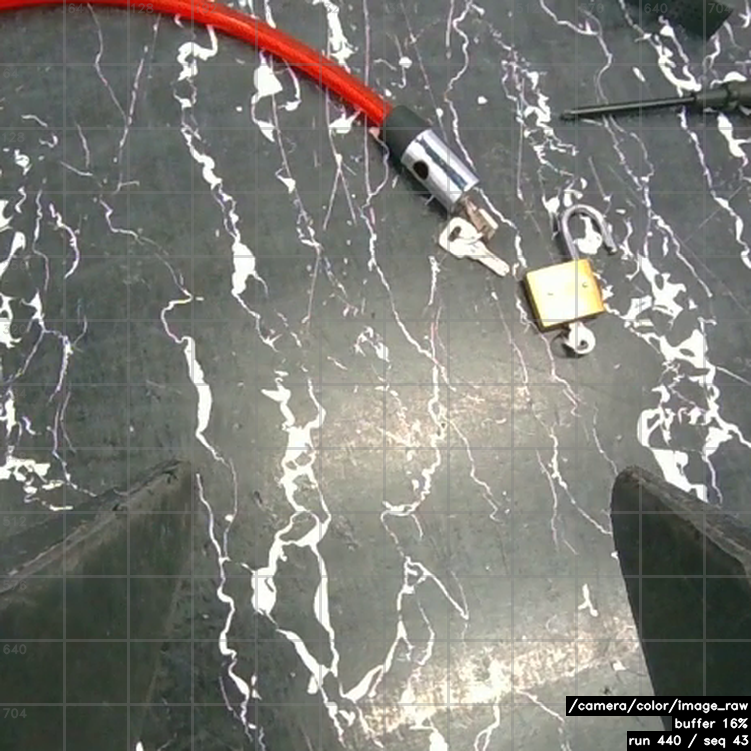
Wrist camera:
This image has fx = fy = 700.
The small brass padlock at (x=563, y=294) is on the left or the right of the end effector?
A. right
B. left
A
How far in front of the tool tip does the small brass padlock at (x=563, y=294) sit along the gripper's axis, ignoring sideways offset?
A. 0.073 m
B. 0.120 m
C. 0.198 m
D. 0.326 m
C
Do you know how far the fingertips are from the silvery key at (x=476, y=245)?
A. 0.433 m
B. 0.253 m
B
